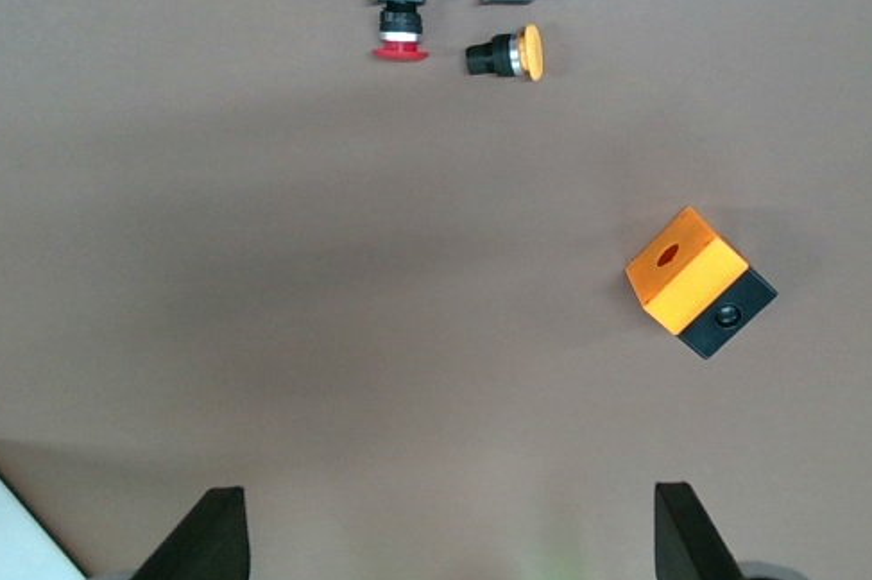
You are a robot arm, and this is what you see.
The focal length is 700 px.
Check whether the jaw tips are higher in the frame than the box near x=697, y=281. no
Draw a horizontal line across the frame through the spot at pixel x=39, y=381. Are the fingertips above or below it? below
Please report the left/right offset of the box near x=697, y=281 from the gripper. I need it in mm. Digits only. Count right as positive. 152
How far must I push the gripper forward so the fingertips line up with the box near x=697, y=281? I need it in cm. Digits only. 31.5
